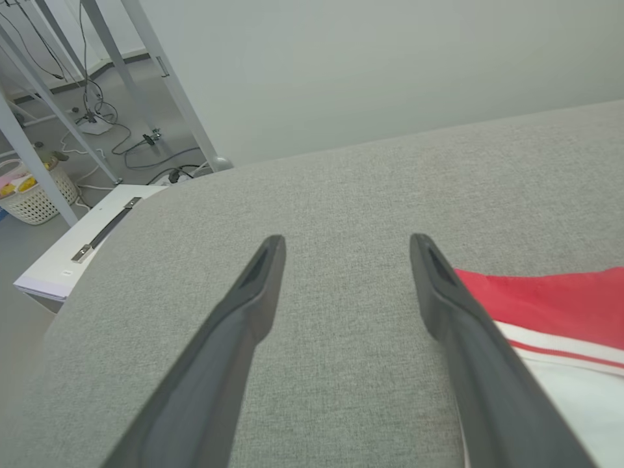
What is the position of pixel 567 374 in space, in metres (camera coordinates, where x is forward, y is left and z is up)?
(0.160, -0.138, -0.076)

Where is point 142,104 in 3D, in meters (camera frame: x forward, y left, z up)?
(1.454, 0.767, 0.589)

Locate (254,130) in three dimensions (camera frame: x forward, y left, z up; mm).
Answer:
(651, 116, 211)

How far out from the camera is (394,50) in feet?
1.673

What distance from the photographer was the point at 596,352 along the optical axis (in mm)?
162

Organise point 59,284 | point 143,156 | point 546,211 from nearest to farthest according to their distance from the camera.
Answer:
1. point 546,211
2. point 59,284
3. point 143,156

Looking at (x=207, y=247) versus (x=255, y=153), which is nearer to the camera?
(x=207, y=247)

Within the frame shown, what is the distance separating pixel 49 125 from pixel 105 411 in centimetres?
250.4

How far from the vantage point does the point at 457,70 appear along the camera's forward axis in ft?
1.712

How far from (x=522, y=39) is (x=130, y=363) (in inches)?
26.67

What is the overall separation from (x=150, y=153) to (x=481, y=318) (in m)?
1.612

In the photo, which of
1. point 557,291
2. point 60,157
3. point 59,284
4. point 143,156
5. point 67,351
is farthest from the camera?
point 143,156

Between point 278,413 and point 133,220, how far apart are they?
1.070ft

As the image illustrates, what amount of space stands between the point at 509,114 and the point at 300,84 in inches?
15.64

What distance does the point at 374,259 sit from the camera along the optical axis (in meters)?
0.258

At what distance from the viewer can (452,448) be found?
0.545 feet

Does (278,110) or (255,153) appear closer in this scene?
(278,110)

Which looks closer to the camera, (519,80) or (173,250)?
(173,250)

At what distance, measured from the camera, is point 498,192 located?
0.273 metres

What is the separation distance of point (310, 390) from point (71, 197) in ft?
4.611

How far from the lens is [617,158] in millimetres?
268

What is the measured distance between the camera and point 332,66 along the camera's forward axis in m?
0.539

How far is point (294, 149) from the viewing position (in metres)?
0.672
